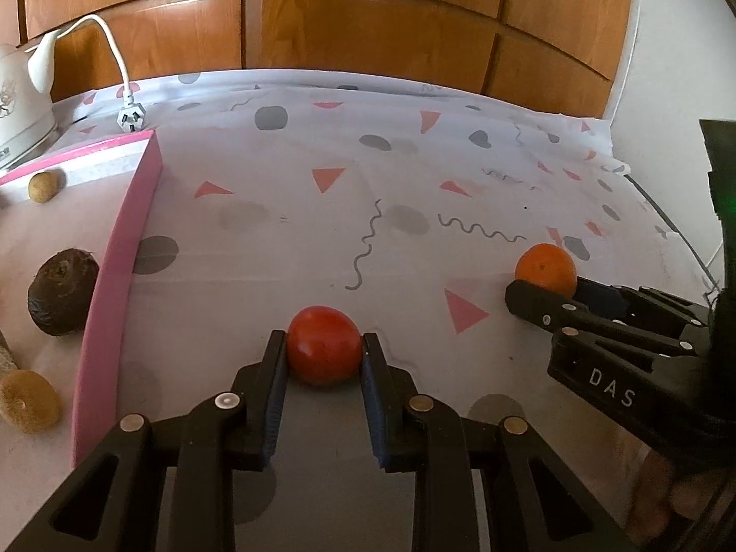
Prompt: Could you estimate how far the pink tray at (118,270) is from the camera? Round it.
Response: 12 centimetres

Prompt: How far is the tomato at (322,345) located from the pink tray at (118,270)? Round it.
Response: 9 centimetres

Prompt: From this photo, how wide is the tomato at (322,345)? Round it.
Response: 3 centimetres

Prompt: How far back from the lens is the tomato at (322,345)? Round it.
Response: 10 centimetres

